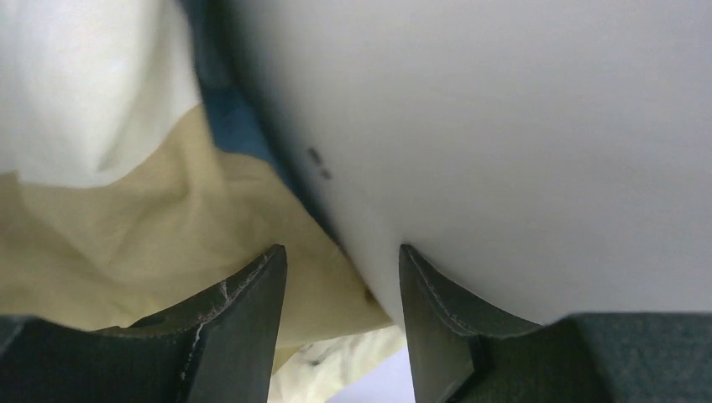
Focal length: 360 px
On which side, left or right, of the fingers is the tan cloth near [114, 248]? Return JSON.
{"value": "left"}
